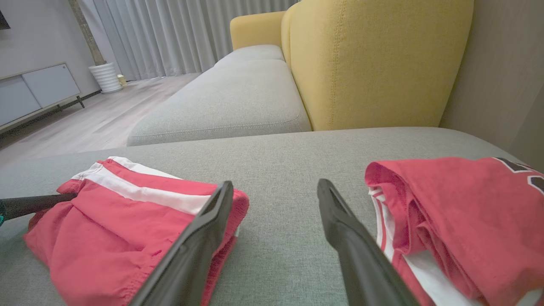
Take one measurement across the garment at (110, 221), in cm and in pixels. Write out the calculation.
True size ≈ 17.7 cm
Endpoints: (57, 290), (151, 168)
Apparent size = √((151 − 57)² + (290 − 168)²) = 154 px
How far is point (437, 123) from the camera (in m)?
0.517
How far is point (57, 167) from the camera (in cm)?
39.6
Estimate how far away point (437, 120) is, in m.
0.513
